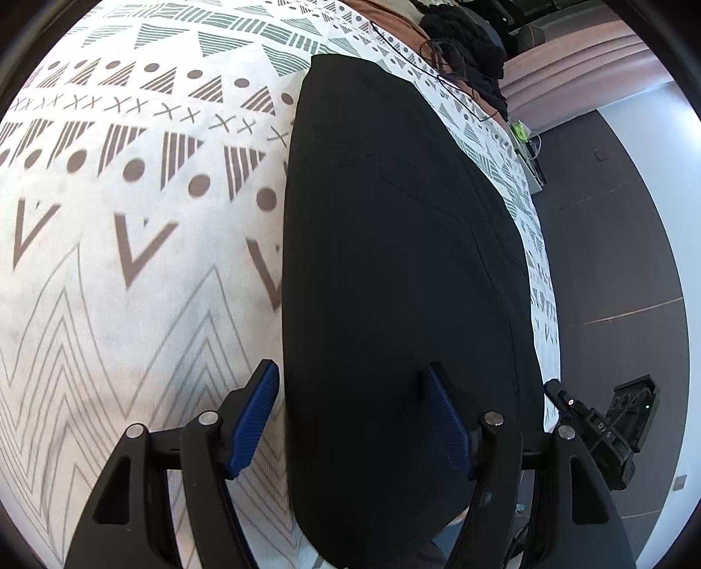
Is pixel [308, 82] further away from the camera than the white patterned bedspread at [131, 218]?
yes
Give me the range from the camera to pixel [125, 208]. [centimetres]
10.4 centimetres
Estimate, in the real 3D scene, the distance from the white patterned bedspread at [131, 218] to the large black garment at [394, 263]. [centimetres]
15.1 centimetres
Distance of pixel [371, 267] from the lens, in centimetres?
13.9 centimetres
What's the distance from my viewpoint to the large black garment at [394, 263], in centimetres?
14.8 centimetres
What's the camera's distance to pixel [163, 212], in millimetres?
120 millimetres
